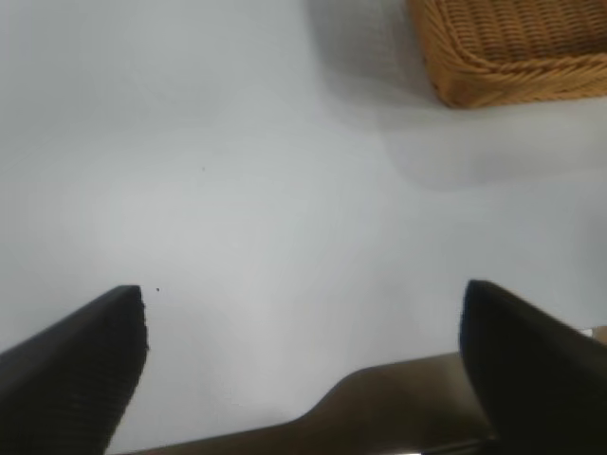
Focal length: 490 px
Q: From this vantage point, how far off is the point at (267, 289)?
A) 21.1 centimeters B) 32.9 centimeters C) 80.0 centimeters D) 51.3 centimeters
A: B) 32.9 centimeters
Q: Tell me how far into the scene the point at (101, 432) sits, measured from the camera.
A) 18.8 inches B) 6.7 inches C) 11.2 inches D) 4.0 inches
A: D) 4.0 inches
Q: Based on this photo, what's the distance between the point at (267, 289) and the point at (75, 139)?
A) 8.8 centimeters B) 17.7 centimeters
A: B) 17.7 centimeters
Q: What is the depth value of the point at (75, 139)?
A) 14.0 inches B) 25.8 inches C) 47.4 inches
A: A) 14.0 inches
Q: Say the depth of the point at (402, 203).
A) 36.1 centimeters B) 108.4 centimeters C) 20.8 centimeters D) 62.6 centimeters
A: A) 36.1 centimeters
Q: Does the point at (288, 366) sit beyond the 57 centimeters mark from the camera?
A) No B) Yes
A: A) No
